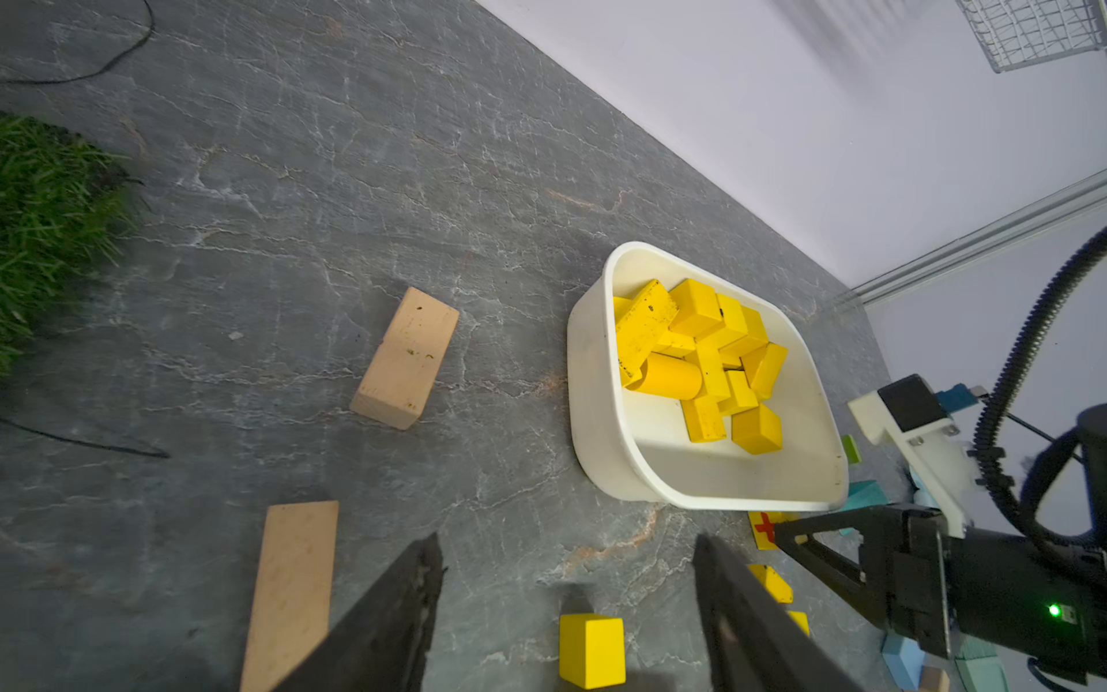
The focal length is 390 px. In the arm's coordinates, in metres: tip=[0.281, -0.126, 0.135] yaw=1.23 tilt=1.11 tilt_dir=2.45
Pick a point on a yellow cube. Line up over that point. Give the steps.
Yellow cube: at (592, 650)
Spot straight below the gripper: (411, 571)
Gap right in the picture ≈ 0.084 m
Gap up in the picture ≈ -0.032 m
Picture right, in the arm's axes = (cos(yaw), sin(yaw)) = (cos(1.23), sin(1.23)) = (0.334, 0.942)
Picture up, in the arm's axes = (-sin(yaw), cos(yaw)) = (-0.942, 0.334)
Move = gap right × picture right + gap up × picture up = 0.084 × (0.334, 0.942) + (-0.032) × (-0.942, 0.334) = (0.058, 0.068) m
Goal = tip + move = (0.281, -0.126) + (0.058, 0.068) = (0.339, -0.058) m
Distance to move = √(0.058² + 0.068²) = 0.089 m
Lined up before the move (within 0.02 m)? 0.089 ≥ 0.02, so no
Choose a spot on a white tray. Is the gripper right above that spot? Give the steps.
White tray: at (583, 390)
Spot straight below the gripper: (411, 571)
Gap right in the picture ≈ 0.079 m
Gap up in the picture ≈ 0.093 m
Picture right, in the arm's axes = (cos(yaw), sin(yaw)) = (cos(1.23), sin(1.23)) = (0.334, 0.942)
Picture up, in the arm's axes = (-sin(yaw), cos(yaw)) = (-0.942, 0.334)
Move = gap right × picture right + gap up × picture up = 0.079 × (0.334, 0.942) + 0.093 × (-0.942, 0.334) = (-0.061, 0.105) m
Goal = tip + move = (0.281, -0.126) + (-0.061, 0.105) = (0.220, -0.021) m
Distance to move = √((-0.061)² + 0.105²) = 0.121 m
Lined up (within 0.02 m)? 0.121 ≥ 0.02, so no
